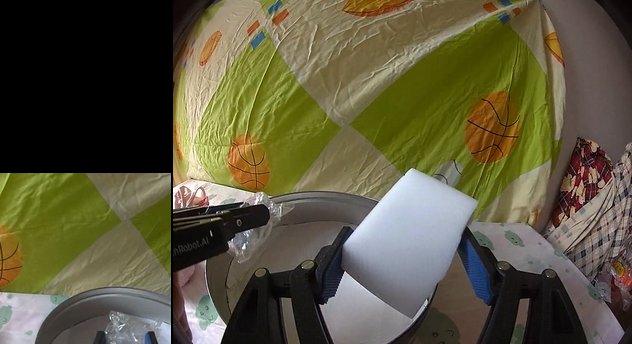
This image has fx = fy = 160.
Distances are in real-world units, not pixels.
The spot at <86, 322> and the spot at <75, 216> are 178 mm apart.
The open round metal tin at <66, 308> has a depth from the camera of 216 mm.
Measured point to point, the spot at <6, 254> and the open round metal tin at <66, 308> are 161 mm apart.
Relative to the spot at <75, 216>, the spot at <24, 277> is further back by 49 mm.
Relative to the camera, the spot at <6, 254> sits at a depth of 281 mm.
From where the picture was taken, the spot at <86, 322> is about 256 mm away.
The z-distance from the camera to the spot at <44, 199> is 247 mm.
